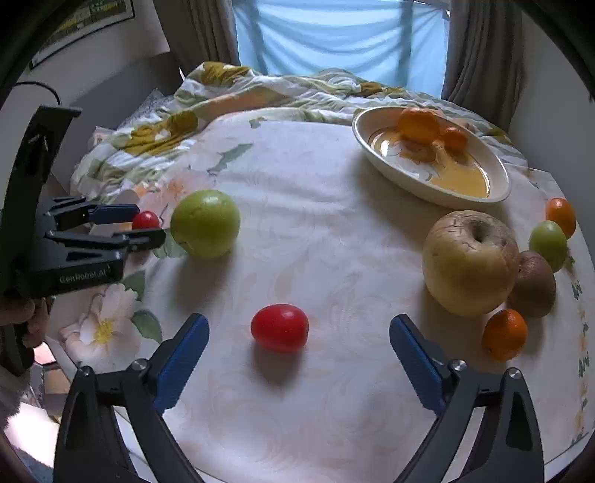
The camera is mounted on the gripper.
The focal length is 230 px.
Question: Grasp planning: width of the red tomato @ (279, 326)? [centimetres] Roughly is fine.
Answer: Close to 3 centimetres.

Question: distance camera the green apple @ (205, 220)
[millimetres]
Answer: Around 146 millimetres.

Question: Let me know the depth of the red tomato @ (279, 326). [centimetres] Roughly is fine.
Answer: Roughly 12 centimetres.

